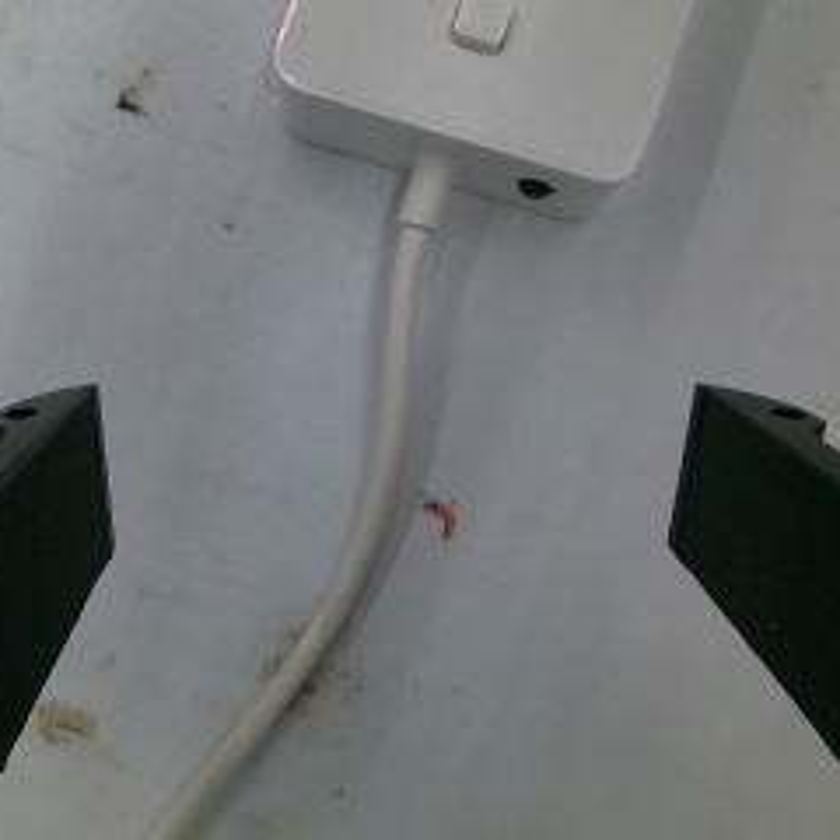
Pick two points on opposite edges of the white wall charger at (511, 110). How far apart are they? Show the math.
Real span ≈ 8.3 cm
Endpoints: (288, 110), (656, 110)
Span in the image = 656 - 288 = 368 px
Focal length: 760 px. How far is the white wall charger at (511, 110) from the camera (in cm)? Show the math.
Depth = focal length × real span / span in the image = 760 × 8.3 / 368 = 17.1 cm
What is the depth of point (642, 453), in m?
0.194
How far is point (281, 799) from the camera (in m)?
0.198
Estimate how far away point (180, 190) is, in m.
0.201
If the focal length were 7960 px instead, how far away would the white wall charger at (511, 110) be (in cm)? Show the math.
Depth = focal length × real span / span in the image = 7960 × 8.3 / 368 = 179.5 cm
